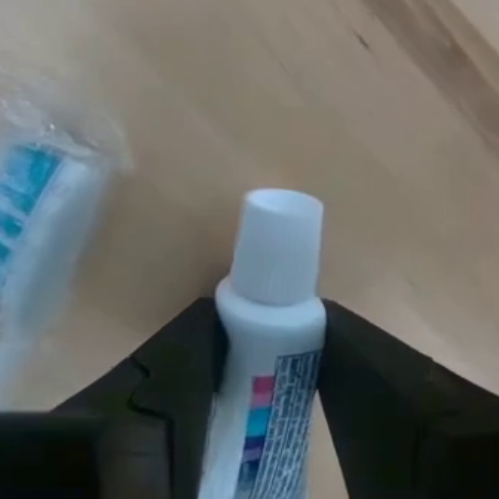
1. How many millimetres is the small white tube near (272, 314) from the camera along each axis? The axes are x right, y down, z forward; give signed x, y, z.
(8, 14, 90)
